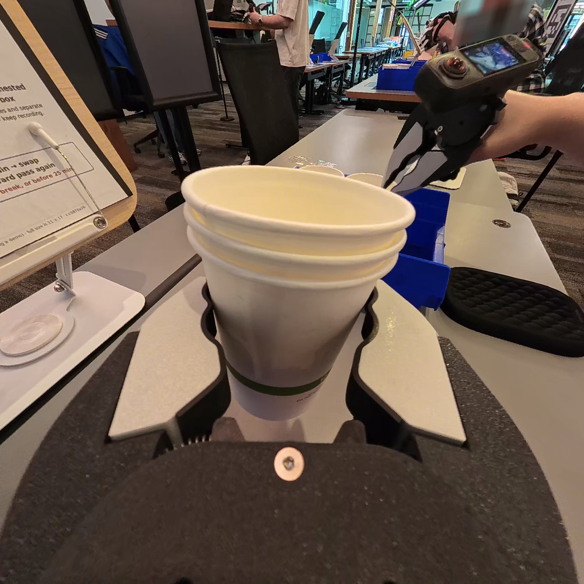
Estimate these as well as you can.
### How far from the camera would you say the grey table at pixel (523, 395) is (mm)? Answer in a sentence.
From the lens, the grey table at pixel (523, 395) is about 276 millimetres away.

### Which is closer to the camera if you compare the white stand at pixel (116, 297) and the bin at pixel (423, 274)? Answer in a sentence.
Between the white stand at pixel (116, 297) and the bin at pixel (423, 274), the lens is nearest to the bin.

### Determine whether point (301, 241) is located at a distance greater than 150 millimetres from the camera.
no

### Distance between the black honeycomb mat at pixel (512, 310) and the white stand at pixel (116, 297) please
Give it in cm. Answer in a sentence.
The Euclidean distance from the black honeycomb mat at pixel (512, 310) to the white stand at pixel (116, 297) measures 56.7 centimetres.

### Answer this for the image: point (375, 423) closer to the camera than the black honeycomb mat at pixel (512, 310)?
yes

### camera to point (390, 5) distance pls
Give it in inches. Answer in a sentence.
Point (390, 5) appears at a camera distance of 189.0 inches.

